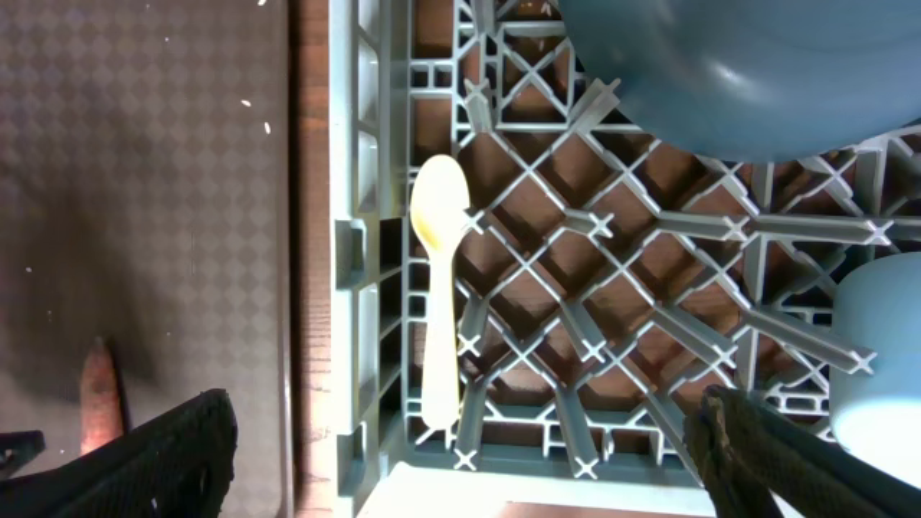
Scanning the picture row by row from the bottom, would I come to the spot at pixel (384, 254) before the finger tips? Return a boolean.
False

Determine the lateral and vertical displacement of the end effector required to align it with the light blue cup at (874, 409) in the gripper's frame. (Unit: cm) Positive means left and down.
(-16.2, 5.8)

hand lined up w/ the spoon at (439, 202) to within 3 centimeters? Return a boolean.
True

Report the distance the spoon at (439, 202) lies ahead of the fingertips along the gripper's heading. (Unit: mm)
174

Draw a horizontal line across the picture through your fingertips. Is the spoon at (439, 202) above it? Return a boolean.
True

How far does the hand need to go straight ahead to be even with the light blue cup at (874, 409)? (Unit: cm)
6.9

